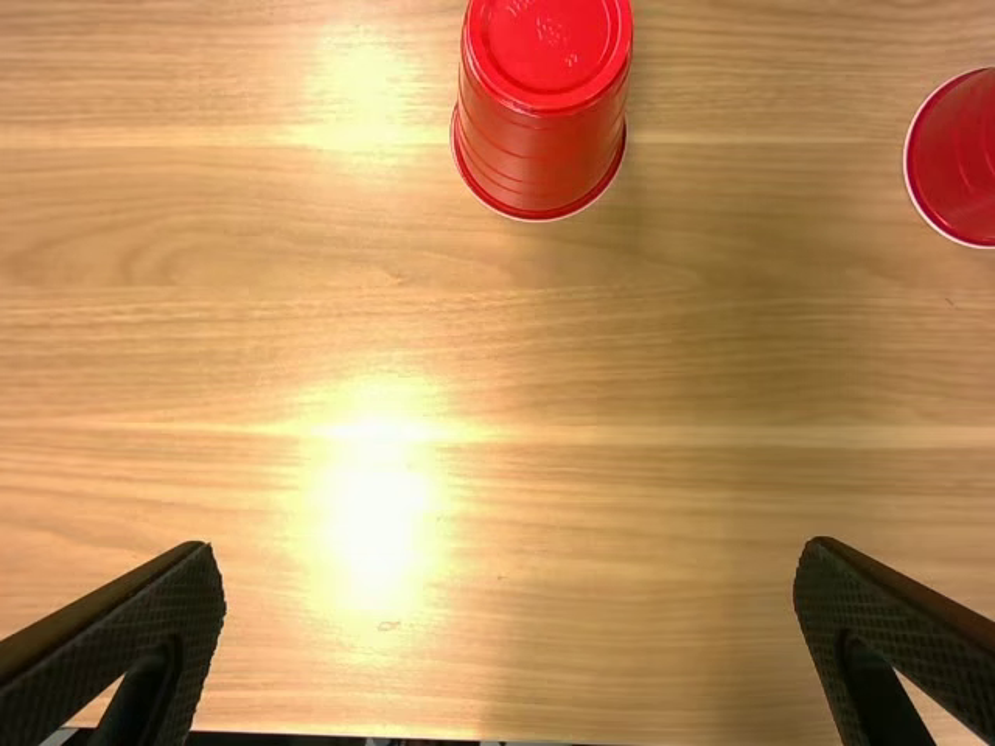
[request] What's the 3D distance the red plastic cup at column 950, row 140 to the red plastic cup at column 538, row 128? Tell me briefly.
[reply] Around 222 mm, point to point.
